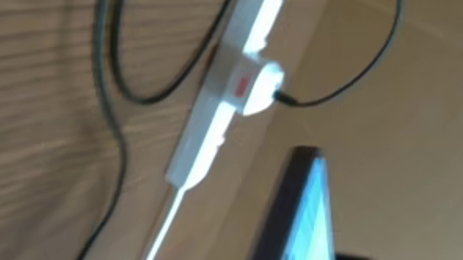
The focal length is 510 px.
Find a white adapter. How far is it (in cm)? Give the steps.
Pixel: (244, 80)
Opposite edges: (205, 81), (267, 106)
Size in pixels = √((267 − 205)² + (106 − 81)²) = 67 px
Physical size ≈ 6.2 cm
Depth = focal length × physical size / size in pixels = 510 × 6.2 / 67 = 47.2 cm
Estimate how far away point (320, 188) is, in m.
0.137
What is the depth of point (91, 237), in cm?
41.0
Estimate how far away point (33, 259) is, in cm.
33.9
